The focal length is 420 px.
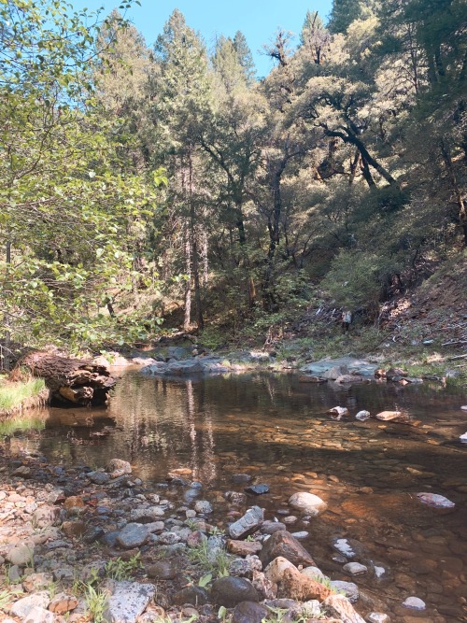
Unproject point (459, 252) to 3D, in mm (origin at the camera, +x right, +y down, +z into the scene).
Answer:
(9945, -2594, 18453)

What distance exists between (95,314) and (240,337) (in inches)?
819

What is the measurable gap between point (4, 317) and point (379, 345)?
14.7m

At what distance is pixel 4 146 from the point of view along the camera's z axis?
14.5 ft

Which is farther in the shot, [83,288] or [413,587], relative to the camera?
[83,288]

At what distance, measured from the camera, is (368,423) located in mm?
8203

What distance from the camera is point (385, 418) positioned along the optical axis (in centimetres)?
837

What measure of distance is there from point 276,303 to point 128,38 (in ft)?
108

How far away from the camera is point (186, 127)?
26031mm

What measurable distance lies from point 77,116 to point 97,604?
4714mm

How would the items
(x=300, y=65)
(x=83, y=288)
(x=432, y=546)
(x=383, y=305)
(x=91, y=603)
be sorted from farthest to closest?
(x=300, y=65)
(x=383, y=305)
(x=83, y=288)
(x=432, y=546)
(x=91, y=603)

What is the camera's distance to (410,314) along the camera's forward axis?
17.6 m

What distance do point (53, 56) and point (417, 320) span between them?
51.8 feet

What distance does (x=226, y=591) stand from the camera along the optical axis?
2973 mm

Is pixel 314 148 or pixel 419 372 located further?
pixel 314 148

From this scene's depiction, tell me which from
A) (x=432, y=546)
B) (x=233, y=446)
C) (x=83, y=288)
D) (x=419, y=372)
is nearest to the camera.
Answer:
(x=432, y=546)

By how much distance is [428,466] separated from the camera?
5.74 metres

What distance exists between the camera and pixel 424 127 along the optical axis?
16719 mm

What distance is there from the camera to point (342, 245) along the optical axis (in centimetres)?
2653

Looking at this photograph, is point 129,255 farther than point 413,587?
Yes

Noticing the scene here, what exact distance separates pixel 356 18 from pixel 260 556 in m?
44.6

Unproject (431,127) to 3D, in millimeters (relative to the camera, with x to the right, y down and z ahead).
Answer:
(7795, -7227, 16438)

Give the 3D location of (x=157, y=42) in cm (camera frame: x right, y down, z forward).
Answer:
(-829, -2928, 4556)
